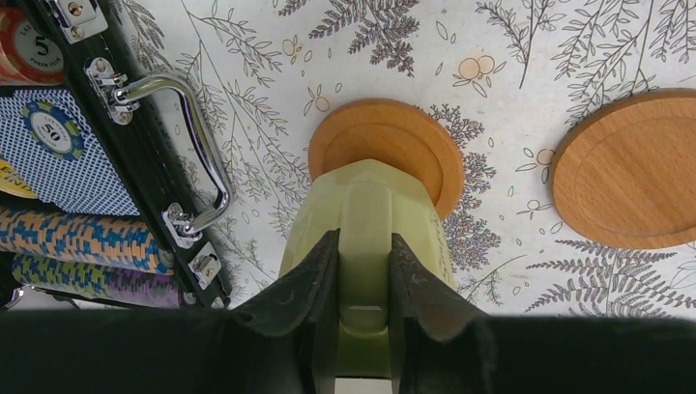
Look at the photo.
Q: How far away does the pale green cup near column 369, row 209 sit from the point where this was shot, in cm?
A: The depth is 14.2 centimeters.
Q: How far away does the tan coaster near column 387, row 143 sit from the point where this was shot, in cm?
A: The depth is 22.2 centimeters.
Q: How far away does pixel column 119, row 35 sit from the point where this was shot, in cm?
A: The depth is 23.9 centimeters.
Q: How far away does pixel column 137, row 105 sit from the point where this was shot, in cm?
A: The depth is 22.5 centimeters.
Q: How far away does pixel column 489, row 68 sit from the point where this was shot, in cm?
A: The depth is 18.7 centimeters.
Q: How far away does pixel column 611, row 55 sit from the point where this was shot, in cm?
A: The depth is 16.8 centimeters.
